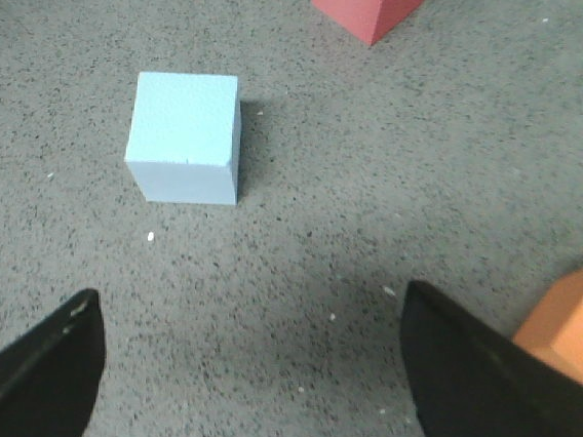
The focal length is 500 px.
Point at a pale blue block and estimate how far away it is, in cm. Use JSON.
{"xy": [183, 137], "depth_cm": 28.5}
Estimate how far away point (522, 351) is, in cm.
8.3
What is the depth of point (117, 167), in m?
0.347
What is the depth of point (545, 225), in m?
0.318
